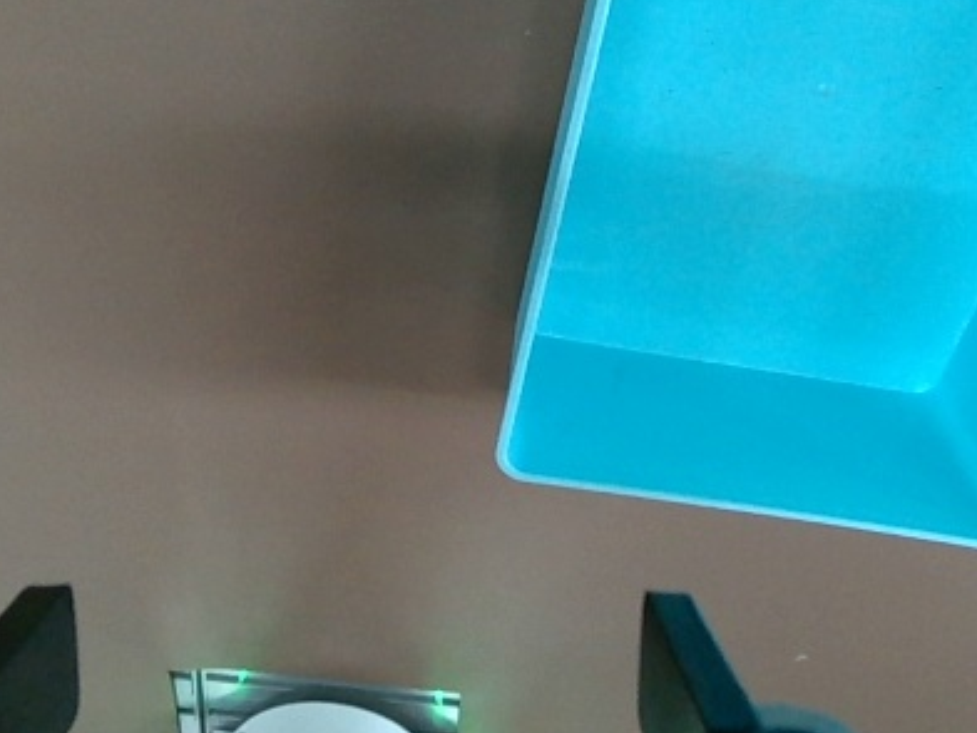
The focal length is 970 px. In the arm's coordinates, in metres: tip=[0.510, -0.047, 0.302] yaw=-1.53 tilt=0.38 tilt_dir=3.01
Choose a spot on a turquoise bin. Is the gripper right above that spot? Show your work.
Turquoise bin: pixel (881, 232)
Where the gripper would land: (444, 82)
Offset right in the image: about 0.206 m
Offset up in the image: about -0.069 m
Image right, in the arm's axes = (cos(yaw), sin(yaw)) = (cos(-1.53), sin(-1.53)) = (0.041, -0.999)
Image up, in the arm's axes = (-sin(yaw), cos(yaw)) = (0.999, 0.041)
Move = offset right * image right + offset up * image up = 0.206 * (0.041, -0.999) + (-0.069) * (0.999, 0.041) = (-0.060, -0.209) m
Goal = tip + move = (0.510, -0.047) + (-0.060, -0.209) = (0.450, -0.256) m
Distance to move = sqrt((-0.060)^2 + (-0.209)^2) = 0.217 m
Lined up (within 0.02 m)? 0.217 >= 0.02, so no
